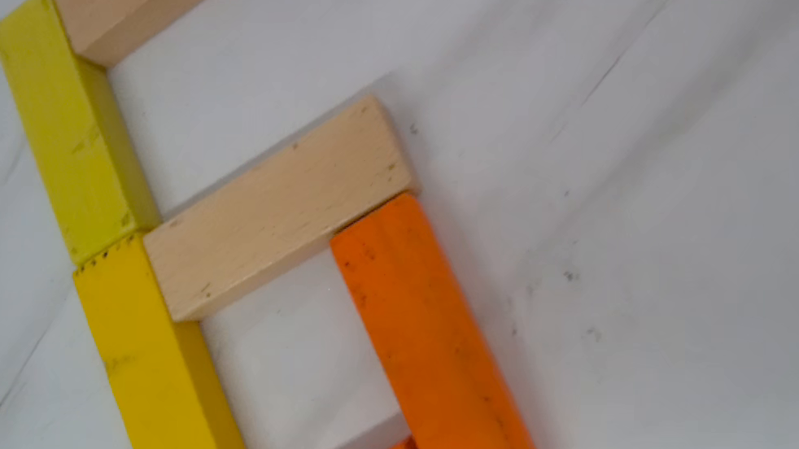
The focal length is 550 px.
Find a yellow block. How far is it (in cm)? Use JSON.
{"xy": [95, 182], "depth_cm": 18.2}
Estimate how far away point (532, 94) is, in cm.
16.3
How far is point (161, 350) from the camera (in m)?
0.174
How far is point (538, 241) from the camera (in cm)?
16.2
